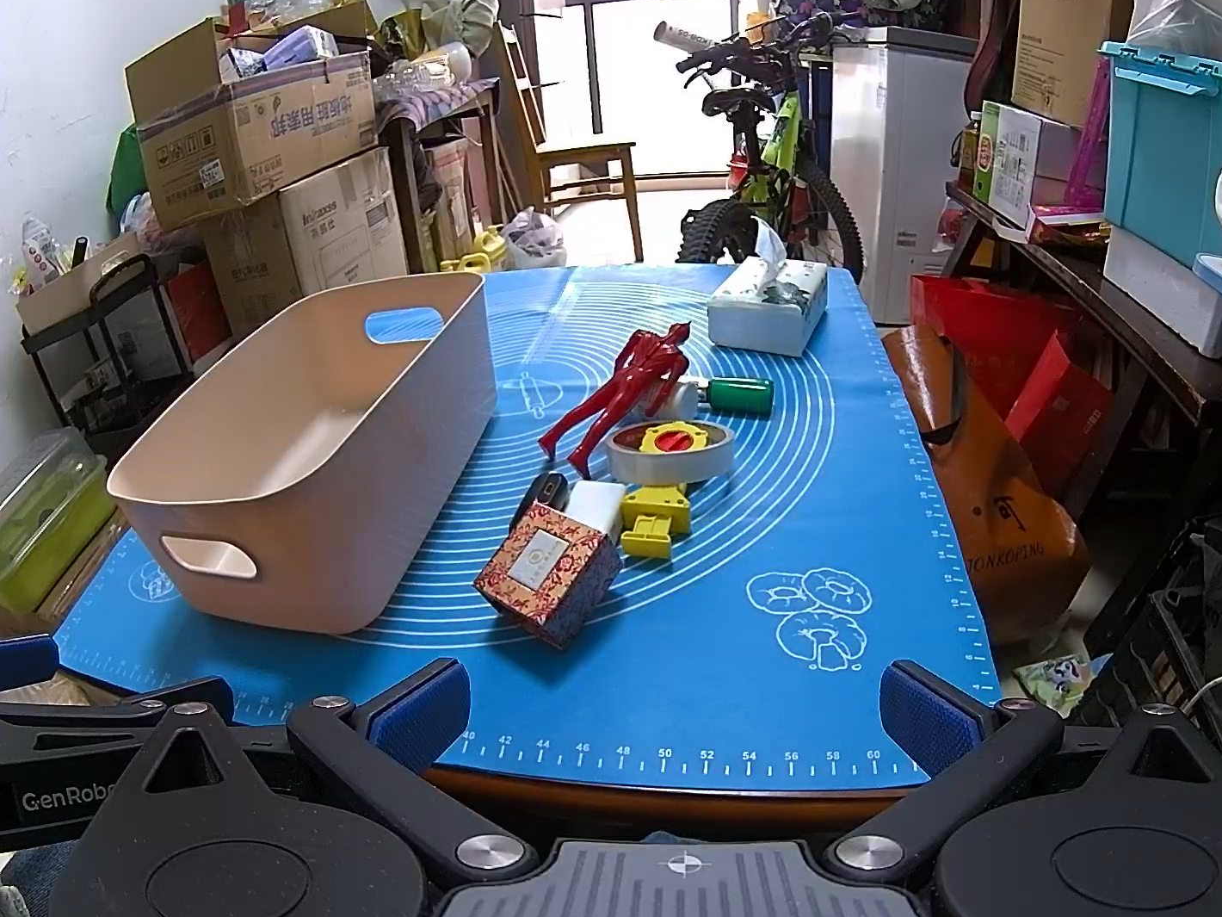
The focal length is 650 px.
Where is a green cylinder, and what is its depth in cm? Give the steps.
Location: (738, 394)
Opposite edges: (705, 396), (773, 399)
Size in pixels = √((773 - 705)² + (399 - 396)²) = 68 px
Actual size ≈ 5.2 cm
Distance = focal length · actual size / size in pixels = 650 · 5.2 / 68 = 49.7 cm
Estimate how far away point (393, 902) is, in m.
0.047
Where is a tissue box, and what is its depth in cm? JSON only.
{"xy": [767, 306], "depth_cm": 54.5}
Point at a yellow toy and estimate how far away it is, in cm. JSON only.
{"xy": [653, 519], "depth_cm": 38.7}
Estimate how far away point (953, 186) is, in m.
1.200
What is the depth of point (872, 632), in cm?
33.2
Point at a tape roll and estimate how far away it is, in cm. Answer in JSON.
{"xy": [671, 461], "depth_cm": 39.1}
